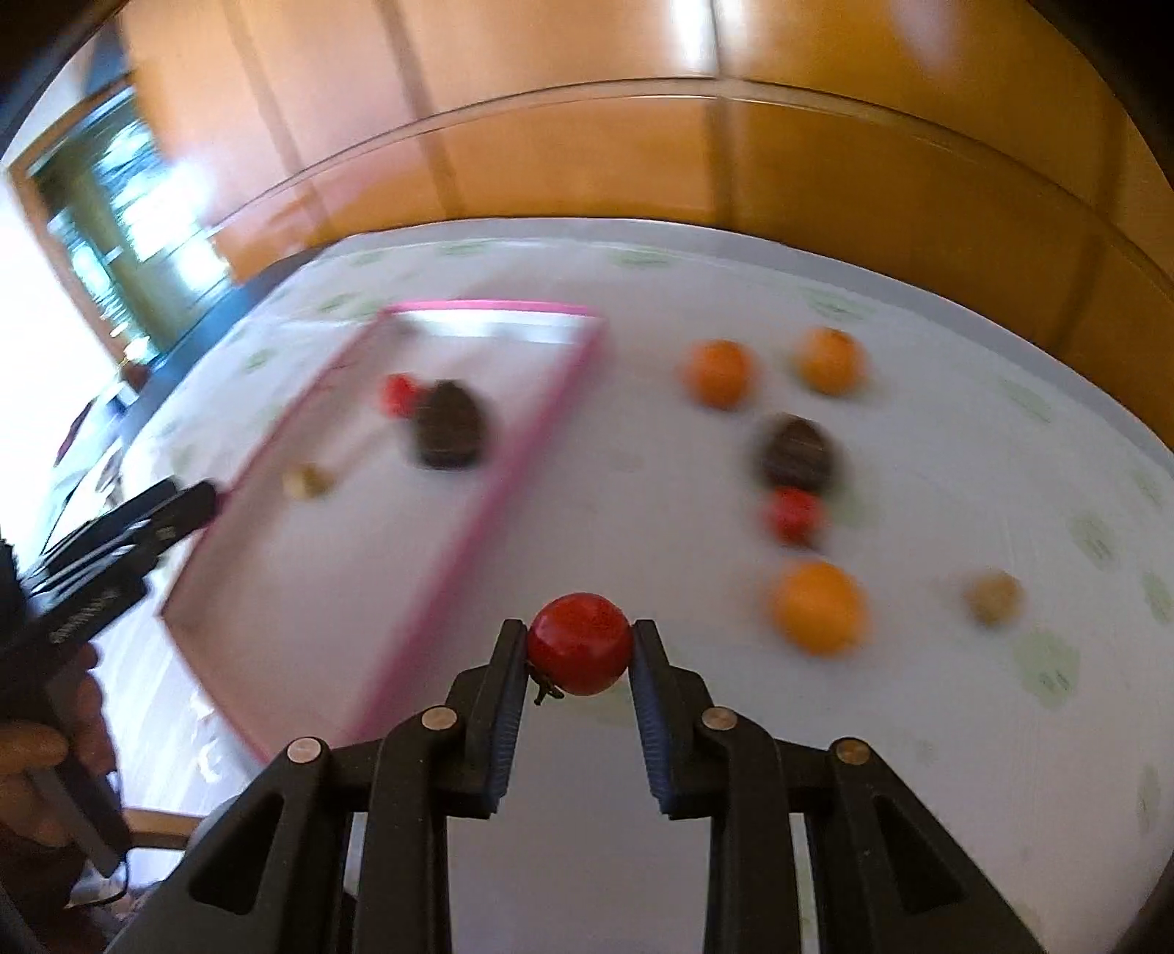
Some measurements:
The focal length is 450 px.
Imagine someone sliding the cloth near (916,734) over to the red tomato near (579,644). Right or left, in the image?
left

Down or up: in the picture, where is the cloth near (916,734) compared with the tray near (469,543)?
down

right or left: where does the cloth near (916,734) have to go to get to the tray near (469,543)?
left

